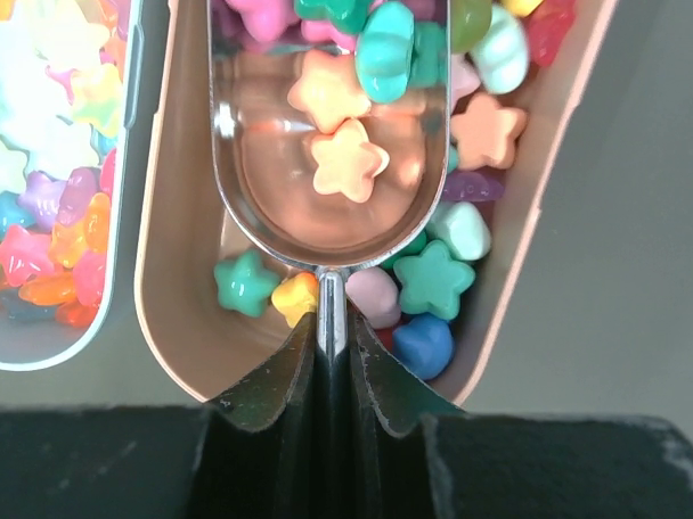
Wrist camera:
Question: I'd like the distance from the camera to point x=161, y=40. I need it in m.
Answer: 0.117 meters

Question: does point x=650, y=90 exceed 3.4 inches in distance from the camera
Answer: yes

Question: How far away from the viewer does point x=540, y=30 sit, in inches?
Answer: 4.8 inches

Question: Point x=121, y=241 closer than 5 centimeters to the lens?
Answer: no

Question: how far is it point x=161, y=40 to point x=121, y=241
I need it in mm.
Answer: 56 millimeters

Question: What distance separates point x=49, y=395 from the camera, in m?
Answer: 0.189 meters

